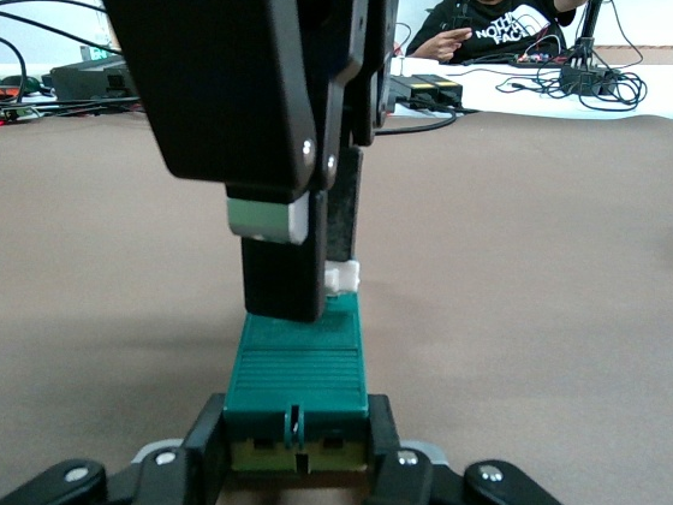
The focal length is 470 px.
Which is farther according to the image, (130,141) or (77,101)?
(77,101)

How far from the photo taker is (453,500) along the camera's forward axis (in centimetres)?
10.6

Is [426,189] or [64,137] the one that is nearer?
[426,189]

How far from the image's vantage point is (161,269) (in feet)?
0.882

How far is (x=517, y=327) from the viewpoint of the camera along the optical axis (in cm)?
21.9

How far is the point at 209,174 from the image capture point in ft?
0.356

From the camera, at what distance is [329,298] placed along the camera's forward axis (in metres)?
0.183

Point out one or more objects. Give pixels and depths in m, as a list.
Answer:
- switch (299, 375): 0.148 m

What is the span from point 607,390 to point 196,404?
6.38 inches

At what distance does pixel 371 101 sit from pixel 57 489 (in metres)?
0.142

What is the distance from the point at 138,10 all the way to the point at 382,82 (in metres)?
0.098

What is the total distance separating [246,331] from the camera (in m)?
0.166

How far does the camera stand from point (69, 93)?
0.679m

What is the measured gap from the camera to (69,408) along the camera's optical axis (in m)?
0.176

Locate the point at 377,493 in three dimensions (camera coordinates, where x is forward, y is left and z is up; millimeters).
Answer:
(96, -9, -51)

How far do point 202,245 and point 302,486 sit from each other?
18.4 cm

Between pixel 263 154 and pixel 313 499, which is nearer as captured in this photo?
pixel 263 154

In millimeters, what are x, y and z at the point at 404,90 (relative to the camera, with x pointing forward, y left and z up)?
(717, -104, 247)
